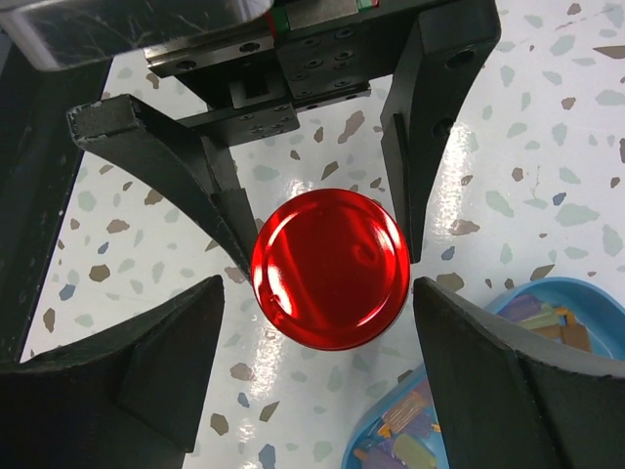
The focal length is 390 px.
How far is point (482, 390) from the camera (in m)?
0.085
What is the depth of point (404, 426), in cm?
24.4
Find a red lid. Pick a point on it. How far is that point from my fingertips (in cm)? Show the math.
Where the fingertips would meet: at (316, 286), depth ~ 14.9 cm
Red lid: at (330, 261), depth ~ 14.7 cm
Ahead = object depth - fingertip depth = 14.7 - 14.9 = -0.2 cm
Right of the fingertips ~ 0.5 cm
Down from the fingertips ~ -1.0 cm
Distance = sqrt(ahead**2 + right**2 + down**2) = sqrt((-0.2)**2 + 0.5**2 + (-1.0)**2) = 1.1 cm
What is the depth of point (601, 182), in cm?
26.3
